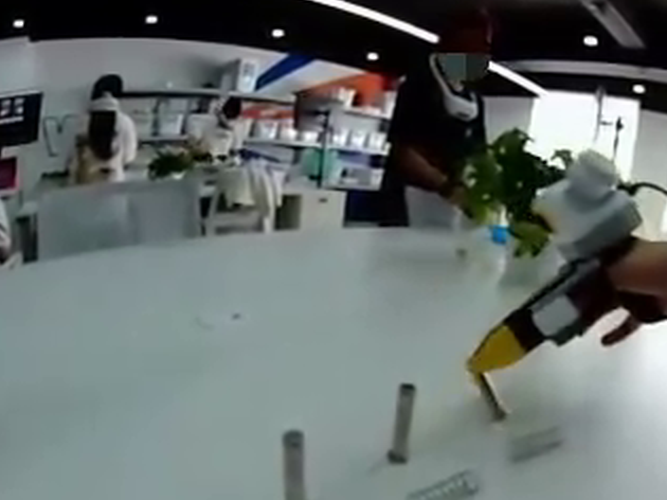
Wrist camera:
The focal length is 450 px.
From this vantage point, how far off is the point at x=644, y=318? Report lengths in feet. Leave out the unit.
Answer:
1.0
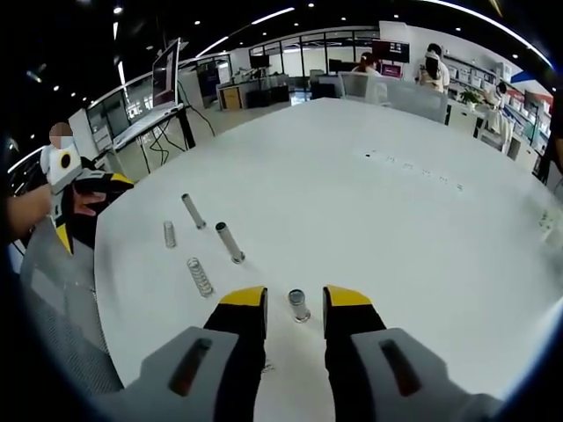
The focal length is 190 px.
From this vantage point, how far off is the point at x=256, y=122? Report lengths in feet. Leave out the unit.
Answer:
2.1
